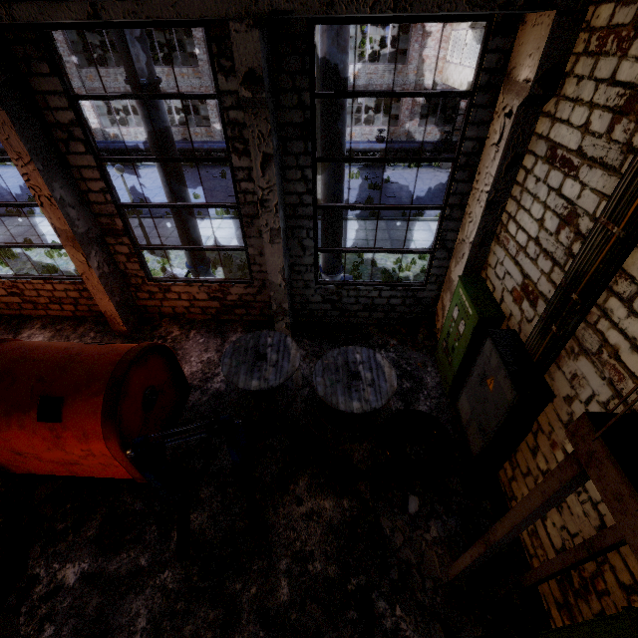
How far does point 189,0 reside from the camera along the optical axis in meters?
4.25

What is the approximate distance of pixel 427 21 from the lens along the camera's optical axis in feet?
16.4

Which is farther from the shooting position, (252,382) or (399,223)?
(399,223)

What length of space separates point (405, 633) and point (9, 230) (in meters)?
21.1

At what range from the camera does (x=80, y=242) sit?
7047 mm

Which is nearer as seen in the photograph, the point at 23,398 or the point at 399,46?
the point at 23,398

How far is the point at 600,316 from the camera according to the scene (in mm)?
3801

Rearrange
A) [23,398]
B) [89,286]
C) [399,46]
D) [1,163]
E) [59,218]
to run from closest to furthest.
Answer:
[23,398] < [59,218] < [89,286] < [1,163] < [399,46]

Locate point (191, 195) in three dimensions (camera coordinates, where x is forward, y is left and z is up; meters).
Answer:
(18.34, 7.31, 7.08)

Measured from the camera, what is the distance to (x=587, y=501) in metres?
3.92

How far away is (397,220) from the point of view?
15.5 m

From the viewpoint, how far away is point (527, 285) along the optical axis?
17.2 feet

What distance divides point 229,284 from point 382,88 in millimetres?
20443

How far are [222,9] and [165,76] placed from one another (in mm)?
22943

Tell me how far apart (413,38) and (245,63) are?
21.1 meters

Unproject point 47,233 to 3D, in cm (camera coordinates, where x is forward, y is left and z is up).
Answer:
(1485, 1265, 397)

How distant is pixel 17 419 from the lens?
509 cm

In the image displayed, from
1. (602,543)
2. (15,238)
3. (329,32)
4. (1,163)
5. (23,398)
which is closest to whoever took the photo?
(602,543)

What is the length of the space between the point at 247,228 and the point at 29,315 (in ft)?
25.3

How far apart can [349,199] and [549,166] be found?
13617 mm

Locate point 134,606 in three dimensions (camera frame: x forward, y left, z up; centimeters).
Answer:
(470, 272, -424)

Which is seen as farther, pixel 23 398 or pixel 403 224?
pixel 403 224

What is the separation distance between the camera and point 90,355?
5.54 m
